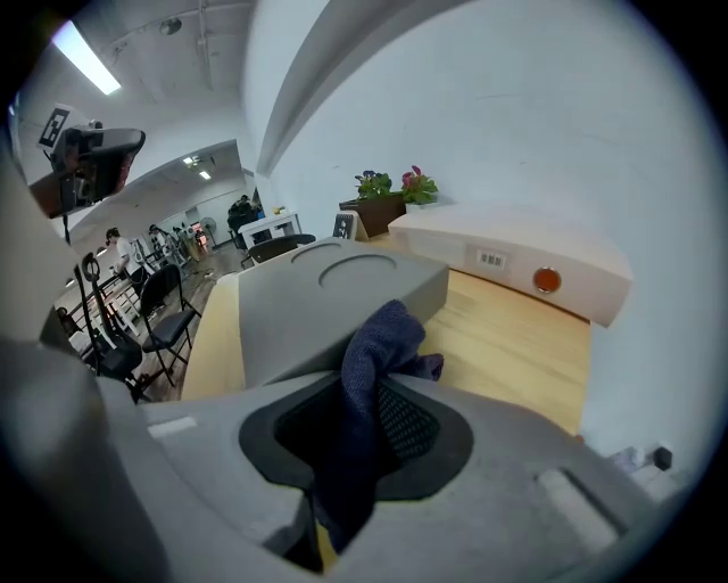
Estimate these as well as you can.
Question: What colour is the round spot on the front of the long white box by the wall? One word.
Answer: Orange

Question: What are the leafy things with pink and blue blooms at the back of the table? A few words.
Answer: Flowering potted plants

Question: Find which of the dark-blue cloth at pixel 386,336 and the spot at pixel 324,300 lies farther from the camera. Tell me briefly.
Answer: It would be the spot at pixel 324,300.

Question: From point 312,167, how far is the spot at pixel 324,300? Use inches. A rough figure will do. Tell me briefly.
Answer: ~46 inches

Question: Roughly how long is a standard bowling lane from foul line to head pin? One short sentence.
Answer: It's about 18.3 metres, or 60 feet.

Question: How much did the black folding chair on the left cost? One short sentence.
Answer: I can't tell its price from a photo.

